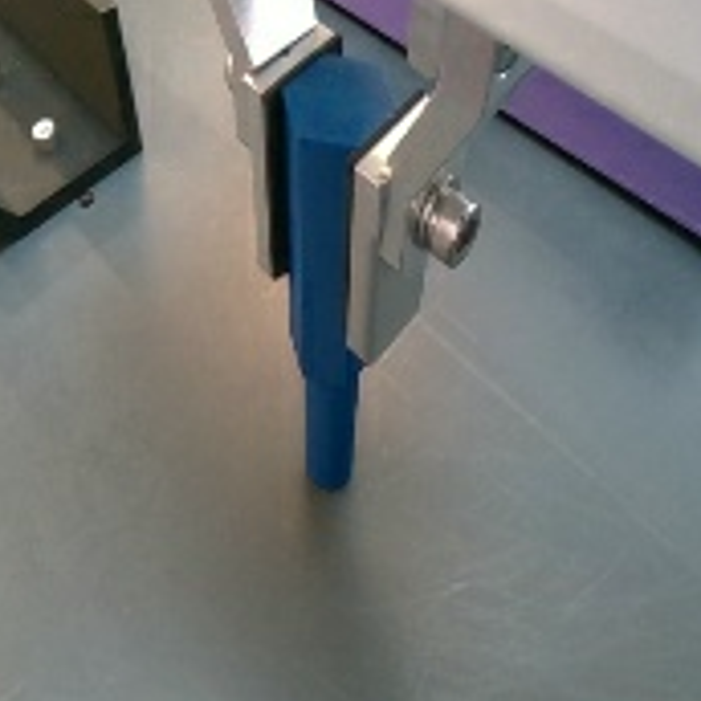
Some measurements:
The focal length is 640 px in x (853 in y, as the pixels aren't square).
the depth at the point at [482, 360]? Answer: Around 224 millimetres.
How do the point at [356, 698] and the point at [478, 275] compare, which is closer to the camera? Answer: The point at [356, 698].
Distance from camera: which is greater, the point at [14, 560] or the point at [458, 401]? Answer: The point at [458, 401].
Guess how far the point at [438, 372] is from the lens. Answer: Around 220 millimetres.
Is the separation between the point at [352, 120] and the camera under 200 millimetres? Answer: Yes.
what is distance between the point at [438, 372] and the point at [352, 120] Answer: Around 102 millimetres.
